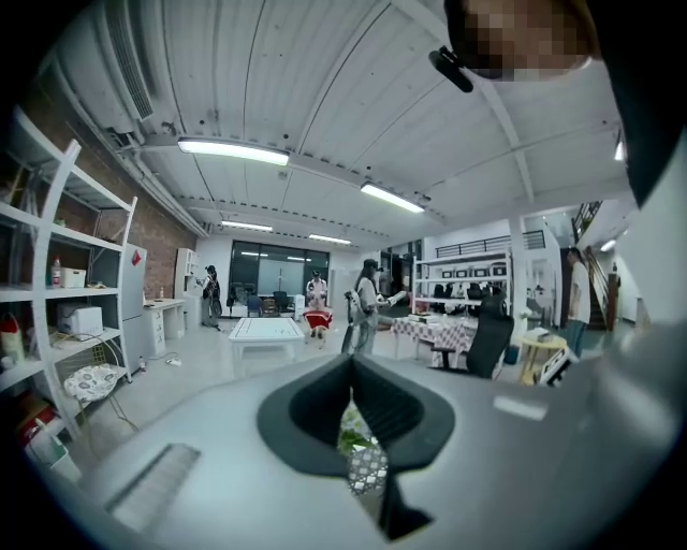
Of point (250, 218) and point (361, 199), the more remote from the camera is point (250, 218).
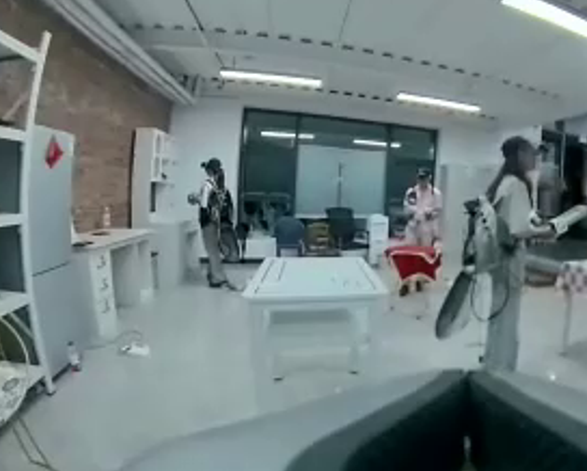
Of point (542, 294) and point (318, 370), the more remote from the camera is point (542, 294).
